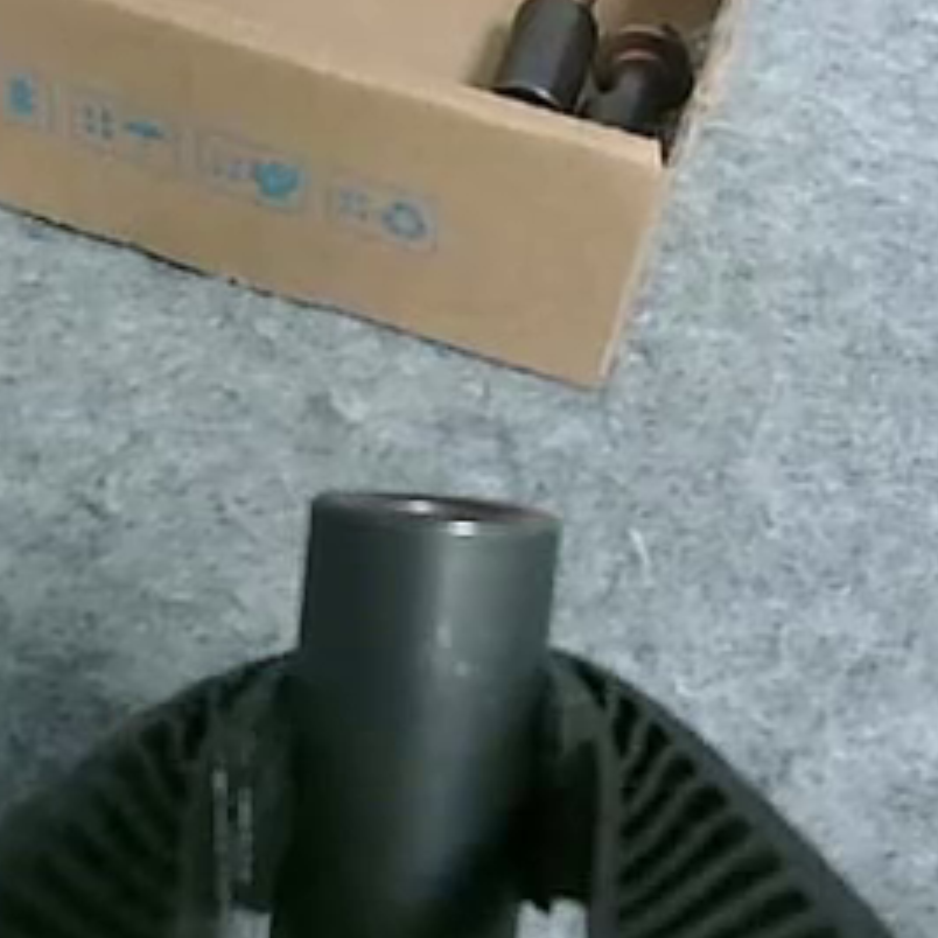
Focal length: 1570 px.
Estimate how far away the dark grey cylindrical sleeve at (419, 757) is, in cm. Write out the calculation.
Actual size ≈ 1.7 cm
Edges: (302, 745), (528, 769)
Size in the image = √((528 - 302)² + (769 - 745)²) = 227 px
Distance = focal length × actual size / size in the image = 1570 × 1.7 / 227 = 11.8 cm
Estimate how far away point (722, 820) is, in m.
0.10
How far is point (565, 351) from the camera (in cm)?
26.7
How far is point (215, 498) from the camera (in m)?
0.24
